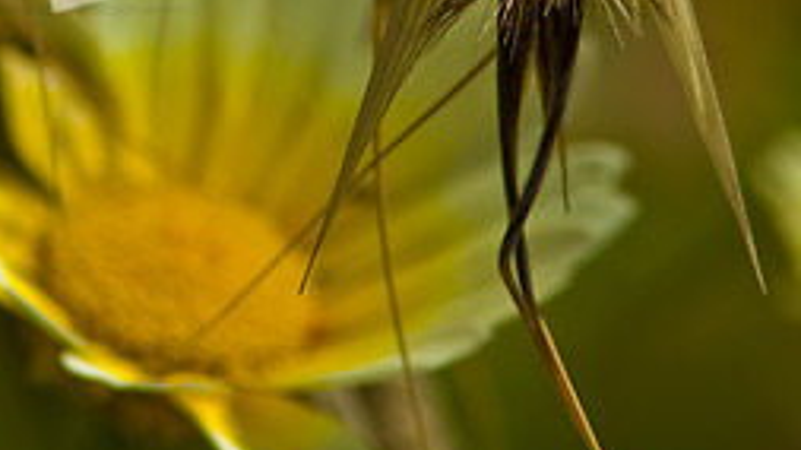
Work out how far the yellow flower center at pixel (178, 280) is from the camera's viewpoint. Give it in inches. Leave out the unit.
7.2

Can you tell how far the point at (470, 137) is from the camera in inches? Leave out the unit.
7.4

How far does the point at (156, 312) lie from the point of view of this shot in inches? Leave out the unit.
7.0

